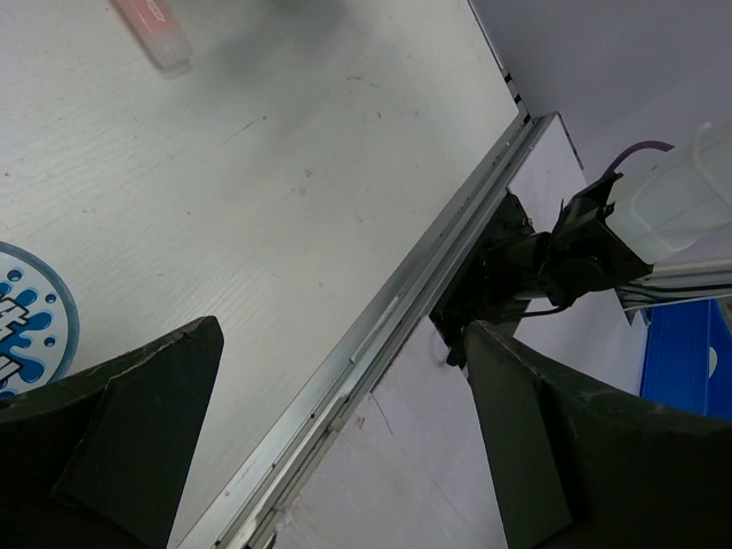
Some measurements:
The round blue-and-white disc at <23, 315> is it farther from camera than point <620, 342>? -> no
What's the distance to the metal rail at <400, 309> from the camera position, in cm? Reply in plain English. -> In camera coordinates, the metal rail at <400, 309> has a depth of 37.8 cm.
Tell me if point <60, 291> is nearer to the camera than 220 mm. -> yes
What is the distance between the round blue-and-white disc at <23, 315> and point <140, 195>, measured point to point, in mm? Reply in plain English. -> A string stretched from the round blue-and-white disc at <23, 315> to point <140, 195> would measure 113 mm.
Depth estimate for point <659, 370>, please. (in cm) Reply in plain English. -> Point <659, 370> sits 70.2 cm from the camera.
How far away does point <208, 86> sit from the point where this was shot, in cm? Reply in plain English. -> Point <208, 86> has a depth from the camera of 28.2 cm.
